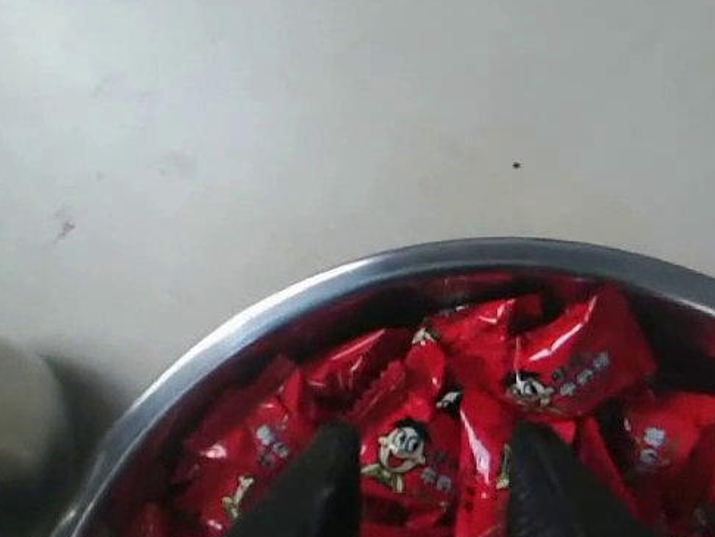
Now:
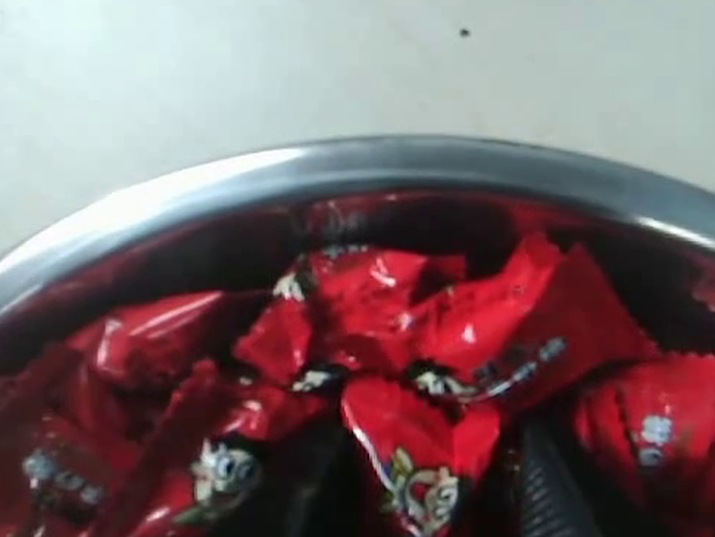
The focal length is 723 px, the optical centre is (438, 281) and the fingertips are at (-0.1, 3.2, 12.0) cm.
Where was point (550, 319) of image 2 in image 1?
[599, 338]
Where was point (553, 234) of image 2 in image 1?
[593, 292]
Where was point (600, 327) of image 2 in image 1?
[632, 348]
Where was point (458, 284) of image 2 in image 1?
[535, 322]
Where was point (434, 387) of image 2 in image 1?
[524, 390]
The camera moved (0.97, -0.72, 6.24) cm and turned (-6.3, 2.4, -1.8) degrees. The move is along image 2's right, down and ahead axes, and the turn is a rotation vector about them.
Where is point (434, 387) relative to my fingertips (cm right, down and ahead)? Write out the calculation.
In image 1: (524, 390)
Lens distortion: small
With the camera's turn undone = (524, 390) rotated by (6.3, -2.4, 1.8) degrees = (490, 312)
Shift in y = 312 − 387 = -75 px
Pixels from centre = 312 − 281 = 31 px
Depth = (focal length × move down − pixels from centre × move ahead) ÷ shift = (723 × (-0.72) − 31 × 6.24) ÷ (-75) = (-520.56 − 193.44) ÷ (-75) = -714 ÷ (-75) = 9.5 cm
Right of the camera = (x − centre x) × depth ÷ focal length = (434 − 438) × 9.5 ÷ 723 = -0.1 cm
Down from the camera = (y − centre y) × depth ÷ focal length = (387 − 281) × 9.5 ÷ 723 = 1.4 cm
Offset = (right, down, depth) − fingertips = (-0.1, 1.4, 9.5) − (-0.1, 3.2, 12.0) = (0.0, -1.8, -2.5) cm
Between the fingers? no
